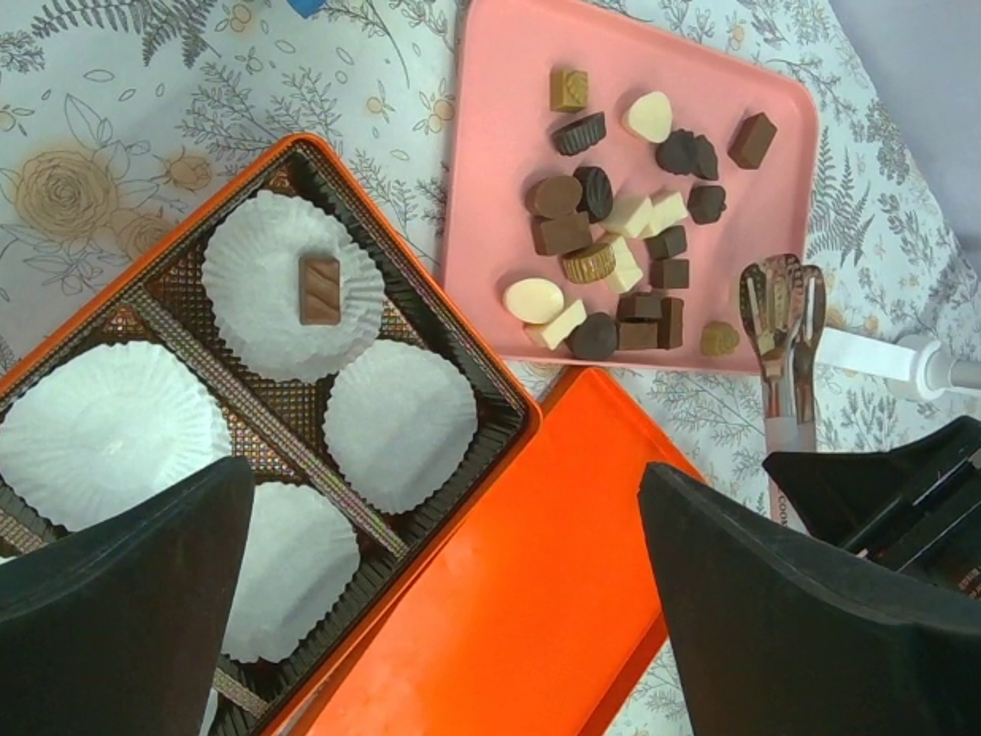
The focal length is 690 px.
- Say the gripper slides left. Does it end up farther from the rounded-square pink tray at column 527, row 35?
- yes
- Express, in the camera's frame, the shift needed to bring the rounded-square pink tray at column 527, row 35 to the location of the chocolate at column 580, row 134: left/right, up/down, forward/back. (Unit: cm)
- right: 3.2 cm, then down: 5.8 cm, then forward: 0.5 cm
